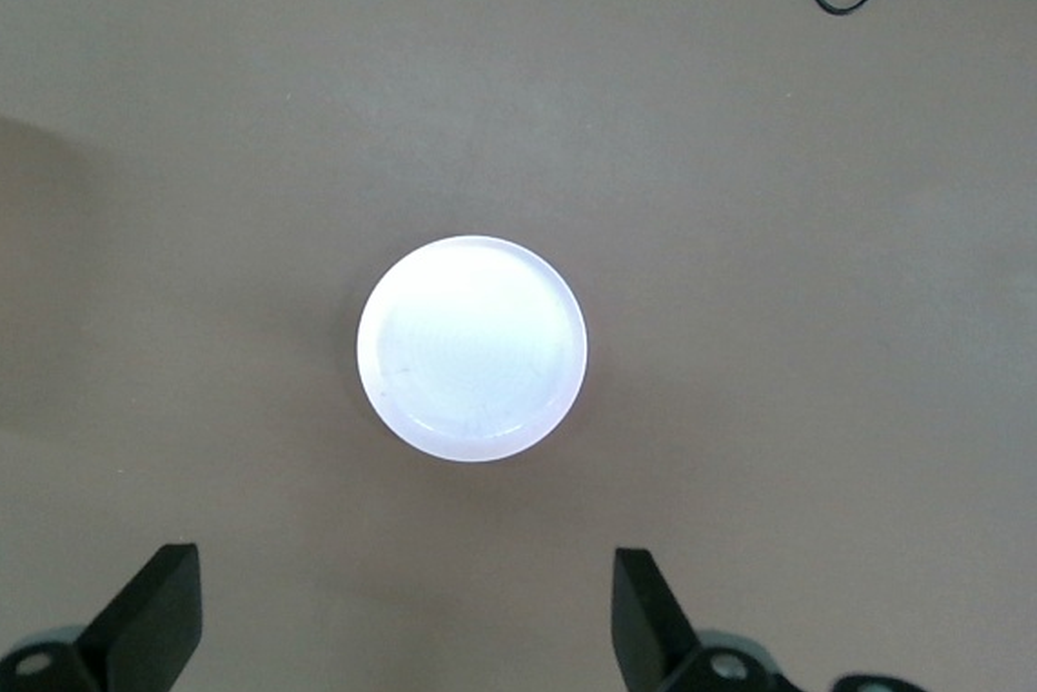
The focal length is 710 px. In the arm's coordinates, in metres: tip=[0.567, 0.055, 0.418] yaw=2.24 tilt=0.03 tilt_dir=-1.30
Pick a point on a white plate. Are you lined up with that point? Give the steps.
White plate: at (469, 347)
Going straight down, the gripper lands at: (454, 329)
Error right in the image ≈ 0.012 m
Error up in the image ≈ -0.014 m
Image right, in the arm's axes = (cos(yaw), sin(yaw)) = (cos(2.24), sin(2.24)) = (-0.620, 0.784)
Image up, in the arm's axes = (-sin(yaw), cos(yaw)) = (-0.784, -0.620)
Move = error right × image right + error up × image up = 0.012 × (-0.620, 0.784) + (-0.014) × (-0.784, -0.620) = (0.004, 0.018) m
New position = tip + move = (0.567, 0.055) + (0.004, 0.018) = (0.571, 0.073) m
Distance to move = √(0.004² + 0.018²) = 0.018 m
Lined up (within 0.02 m)? 0.018 < 0.02, so yes
